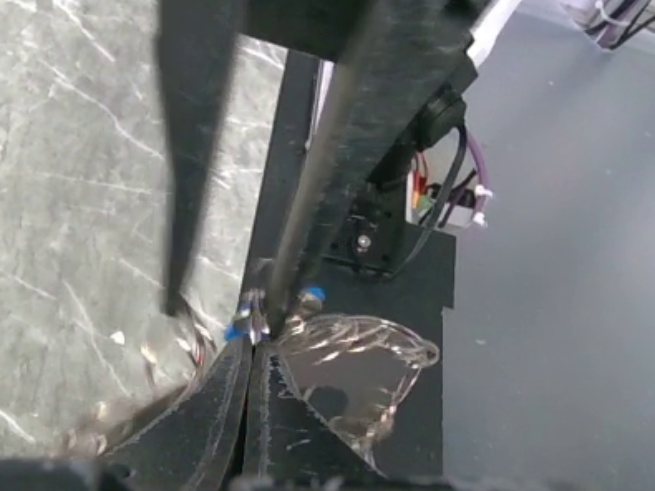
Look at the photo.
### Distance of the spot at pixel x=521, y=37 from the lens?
It's 68.5 cm away.

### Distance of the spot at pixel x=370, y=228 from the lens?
It's 49.6 cm away.

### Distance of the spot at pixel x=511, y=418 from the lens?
It's 46.0 cm away.

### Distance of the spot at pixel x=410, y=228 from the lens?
It's 51.0 cm away.

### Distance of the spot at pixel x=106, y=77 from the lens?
It's 51.8 cm away.

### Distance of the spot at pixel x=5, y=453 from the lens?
It's 36.0 cm away.

